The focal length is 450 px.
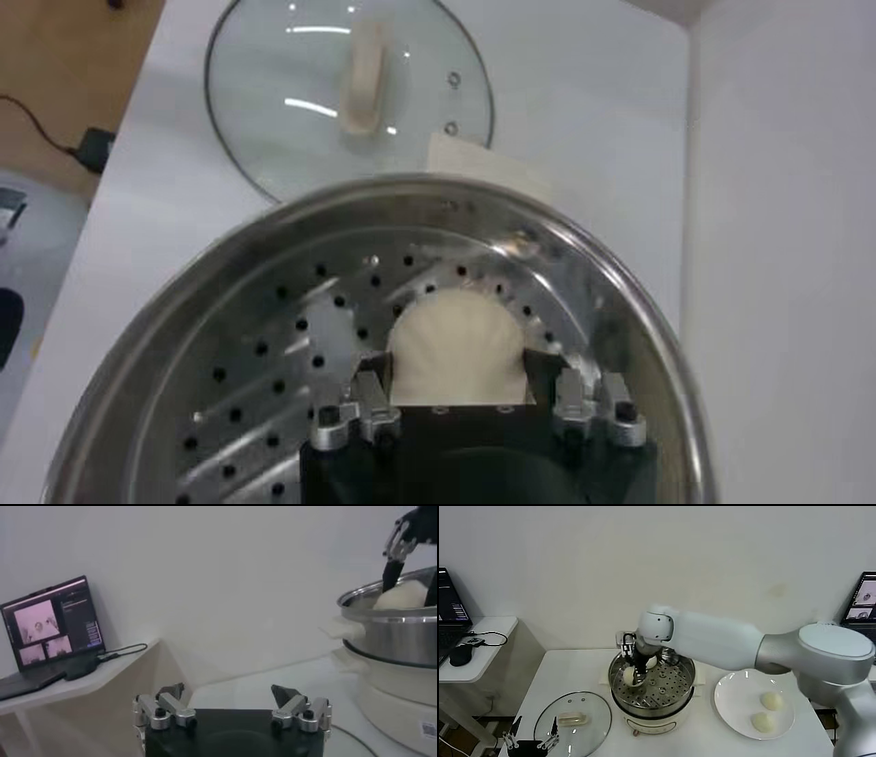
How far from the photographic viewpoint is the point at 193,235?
392mm

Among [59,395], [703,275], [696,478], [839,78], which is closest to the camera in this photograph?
[696,478]

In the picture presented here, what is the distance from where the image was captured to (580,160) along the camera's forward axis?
1.691 ft

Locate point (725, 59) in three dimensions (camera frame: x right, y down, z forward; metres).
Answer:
(0.353, -0.248, 0.553)

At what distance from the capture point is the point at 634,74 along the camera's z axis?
56.3 cm

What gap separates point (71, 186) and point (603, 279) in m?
1.232

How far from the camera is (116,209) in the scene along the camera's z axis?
37.8 cm

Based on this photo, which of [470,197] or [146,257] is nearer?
[470,197]

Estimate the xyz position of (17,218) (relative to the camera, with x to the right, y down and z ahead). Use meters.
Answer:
(-0.748, -0.074, 0.790)

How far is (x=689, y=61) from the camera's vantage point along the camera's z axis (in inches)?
23.73

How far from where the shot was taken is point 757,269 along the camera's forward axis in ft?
1.486

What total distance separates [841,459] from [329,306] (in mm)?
410

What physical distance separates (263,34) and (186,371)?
1.171 feet

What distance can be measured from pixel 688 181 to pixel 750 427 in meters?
0.290

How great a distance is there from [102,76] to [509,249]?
1.280m

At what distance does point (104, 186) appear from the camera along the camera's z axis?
1.254 ft

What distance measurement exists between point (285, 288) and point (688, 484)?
9.72 inches

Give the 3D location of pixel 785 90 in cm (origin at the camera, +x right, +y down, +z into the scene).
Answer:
(36.2, -17.7, 46.8)

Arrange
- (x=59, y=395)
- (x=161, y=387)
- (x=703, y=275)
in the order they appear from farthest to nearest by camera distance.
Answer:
(x=703, y=275) > (x=59, y=395) > (x=161, y=387)

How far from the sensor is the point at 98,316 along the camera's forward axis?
359 mm

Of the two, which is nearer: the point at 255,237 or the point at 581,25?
the point at 255,237

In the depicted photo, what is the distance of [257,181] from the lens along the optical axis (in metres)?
0.413

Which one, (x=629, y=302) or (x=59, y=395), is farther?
(x=59, y=395)
